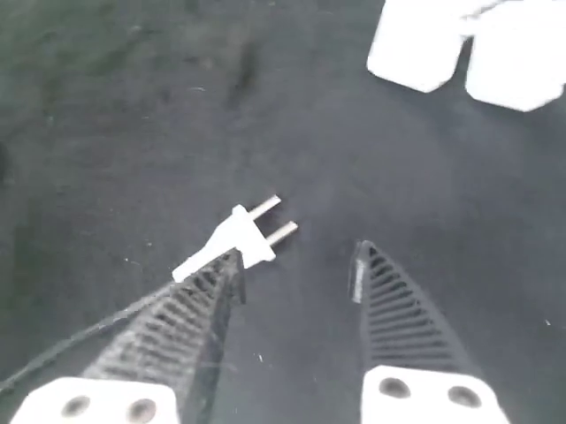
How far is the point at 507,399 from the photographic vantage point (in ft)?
0.559

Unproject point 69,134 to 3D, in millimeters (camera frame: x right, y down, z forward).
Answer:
(-88, -30, 170)

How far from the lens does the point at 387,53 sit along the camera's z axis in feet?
0.570

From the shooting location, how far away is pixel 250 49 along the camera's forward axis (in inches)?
6.81

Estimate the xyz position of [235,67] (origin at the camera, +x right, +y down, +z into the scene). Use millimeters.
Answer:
(-18, -59, 173)

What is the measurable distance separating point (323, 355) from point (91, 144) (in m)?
0.132

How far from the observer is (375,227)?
171 millimetres

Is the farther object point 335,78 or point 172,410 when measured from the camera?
point 335,78

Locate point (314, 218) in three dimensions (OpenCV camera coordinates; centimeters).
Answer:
(1.5, 0.6, 17.1)

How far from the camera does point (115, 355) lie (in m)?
0.084

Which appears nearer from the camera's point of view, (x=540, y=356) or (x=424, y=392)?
(x=424, y=392)

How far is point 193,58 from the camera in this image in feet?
0.565

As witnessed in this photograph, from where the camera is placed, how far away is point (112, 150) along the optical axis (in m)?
0.170

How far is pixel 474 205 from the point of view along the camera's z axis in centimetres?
17.3

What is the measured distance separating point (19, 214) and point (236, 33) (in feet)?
0.391

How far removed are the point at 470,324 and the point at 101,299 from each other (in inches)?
6.13

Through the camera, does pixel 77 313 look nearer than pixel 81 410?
No

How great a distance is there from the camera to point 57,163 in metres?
0.169

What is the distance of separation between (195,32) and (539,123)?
6.08 inches

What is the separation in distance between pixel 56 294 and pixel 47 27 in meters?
0.113

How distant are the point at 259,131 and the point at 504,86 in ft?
0.337
